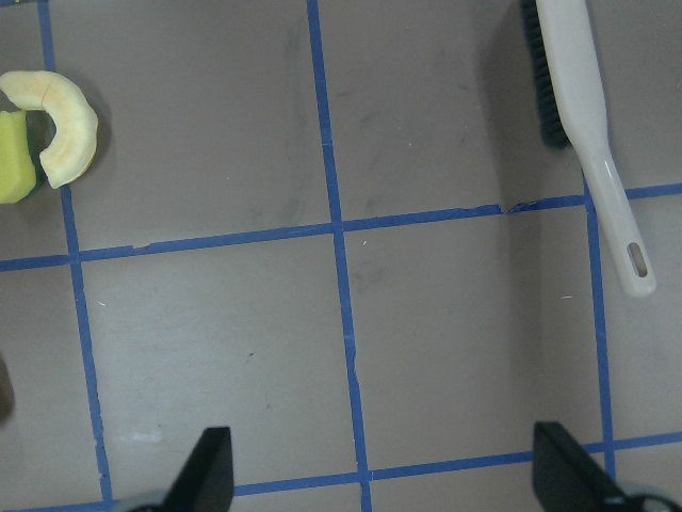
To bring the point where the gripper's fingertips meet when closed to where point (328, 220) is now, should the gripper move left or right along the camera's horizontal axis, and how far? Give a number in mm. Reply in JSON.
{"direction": "left", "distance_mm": 28}

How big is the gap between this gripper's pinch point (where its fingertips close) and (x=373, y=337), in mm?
305

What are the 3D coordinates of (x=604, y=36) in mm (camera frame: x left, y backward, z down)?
(-237, -452, -199)

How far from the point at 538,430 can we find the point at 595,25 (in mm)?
440

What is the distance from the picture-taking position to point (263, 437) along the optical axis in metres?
0.467

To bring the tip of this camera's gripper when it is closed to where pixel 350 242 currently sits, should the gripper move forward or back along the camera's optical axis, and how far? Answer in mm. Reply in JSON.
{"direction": "forward", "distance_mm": 299}

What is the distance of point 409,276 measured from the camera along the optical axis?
462 mm

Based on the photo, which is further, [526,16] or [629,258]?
[526,16]

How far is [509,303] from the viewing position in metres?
0.464

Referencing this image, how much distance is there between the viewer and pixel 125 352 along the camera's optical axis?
46.1cm

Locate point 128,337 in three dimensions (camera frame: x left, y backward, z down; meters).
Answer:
(0.205, -0.460, 0.079)

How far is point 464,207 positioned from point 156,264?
29.1 centimetres

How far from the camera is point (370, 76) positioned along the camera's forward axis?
45.1 centimetres

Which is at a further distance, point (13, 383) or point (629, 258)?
point (13, 383)

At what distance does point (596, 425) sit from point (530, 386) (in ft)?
0.248

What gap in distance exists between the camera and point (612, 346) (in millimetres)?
468

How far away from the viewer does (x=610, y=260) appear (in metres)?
0.463

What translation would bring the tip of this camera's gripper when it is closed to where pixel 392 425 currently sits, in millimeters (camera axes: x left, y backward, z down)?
(-32, -309, 104)

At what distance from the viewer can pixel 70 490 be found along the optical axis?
467 millimetres

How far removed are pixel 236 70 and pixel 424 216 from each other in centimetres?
21.8

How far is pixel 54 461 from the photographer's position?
18.31 inches

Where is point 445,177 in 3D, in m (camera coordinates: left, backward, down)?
(-0.091, -0.457, -0.070)

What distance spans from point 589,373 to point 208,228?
1.266 feet

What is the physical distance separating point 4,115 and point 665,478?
69.6 cm
